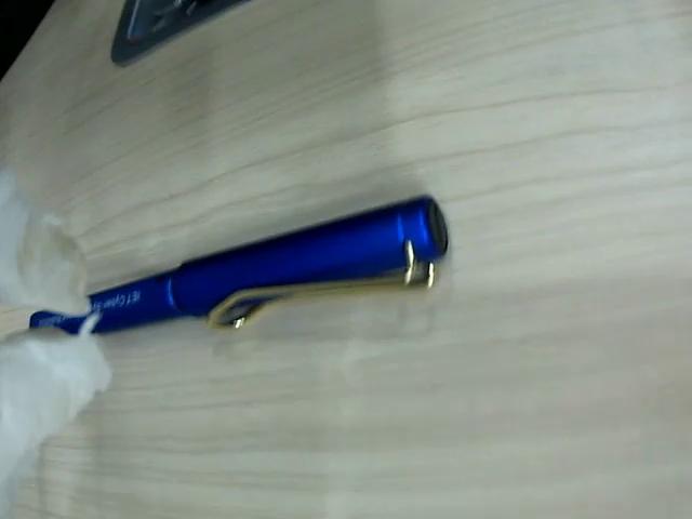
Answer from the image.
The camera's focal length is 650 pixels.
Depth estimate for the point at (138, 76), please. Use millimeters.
The camera is 185 mm from the point at (138, 76).

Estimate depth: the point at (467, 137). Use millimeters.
About 125 mm from the camera.

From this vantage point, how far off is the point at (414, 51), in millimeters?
Roughly 134 mm from the viewpoint.

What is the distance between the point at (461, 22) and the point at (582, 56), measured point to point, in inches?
Approximately 1.1 in.

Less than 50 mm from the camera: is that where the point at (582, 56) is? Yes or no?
no

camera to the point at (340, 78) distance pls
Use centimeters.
The depth is 14.2 cm.

